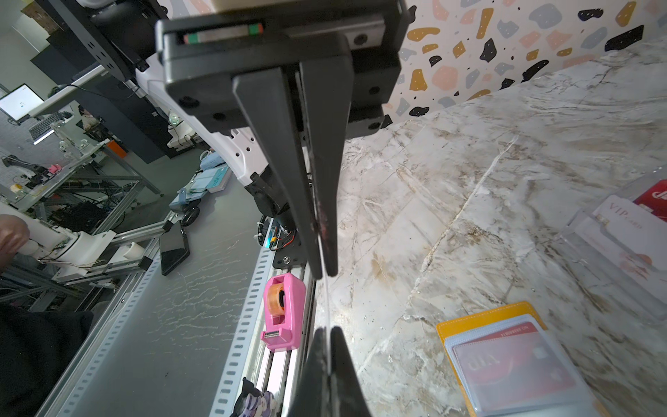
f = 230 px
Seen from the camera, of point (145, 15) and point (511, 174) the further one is point (511, 174).
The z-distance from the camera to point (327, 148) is 4 inches.
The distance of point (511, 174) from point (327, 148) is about 16 inches.
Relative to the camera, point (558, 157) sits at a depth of 14 inches.
